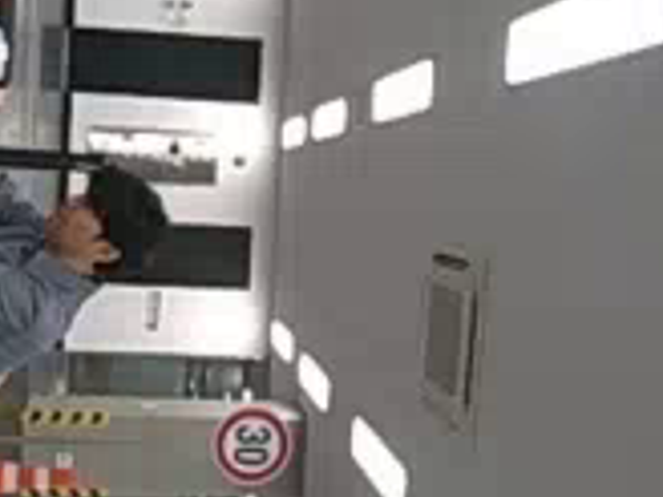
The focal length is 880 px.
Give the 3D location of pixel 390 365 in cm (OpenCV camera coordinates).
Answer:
(35.7, 73.8, 554.3)

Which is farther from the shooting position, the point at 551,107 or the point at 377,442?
the point at 377,442

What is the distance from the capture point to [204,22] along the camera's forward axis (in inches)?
314.54

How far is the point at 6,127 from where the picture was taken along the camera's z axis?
303.42 inches

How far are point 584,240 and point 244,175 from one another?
546.6 cm

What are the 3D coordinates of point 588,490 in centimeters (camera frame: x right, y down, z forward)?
(90.9, 86.8, 317.9)

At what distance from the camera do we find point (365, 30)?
6.298m

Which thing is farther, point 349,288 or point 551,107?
point 349,288

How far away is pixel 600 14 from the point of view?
3.185 m

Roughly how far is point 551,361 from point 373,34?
3.250 metres

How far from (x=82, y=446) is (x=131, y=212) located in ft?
15.347

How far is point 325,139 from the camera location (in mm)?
7249

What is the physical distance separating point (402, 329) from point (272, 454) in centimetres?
126.6

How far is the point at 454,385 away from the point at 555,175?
1.403 meters

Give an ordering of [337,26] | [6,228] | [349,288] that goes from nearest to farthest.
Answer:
[6,228]
[349,288]
[337,26]

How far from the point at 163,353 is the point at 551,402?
5.646 m

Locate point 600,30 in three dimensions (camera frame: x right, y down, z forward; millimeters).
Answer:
(938, -768, 3181)

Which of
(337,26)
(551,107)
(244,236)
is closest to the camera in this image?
(551,107)

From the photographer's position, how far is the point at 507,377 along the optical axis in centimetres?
387.0

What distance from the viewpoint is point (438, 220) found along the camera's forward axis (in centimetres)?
475.1

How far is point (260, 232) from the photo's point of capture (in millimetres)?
8521

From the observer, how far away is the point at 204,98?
26.802 feet

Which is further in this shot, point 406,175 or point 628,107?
point 406,175
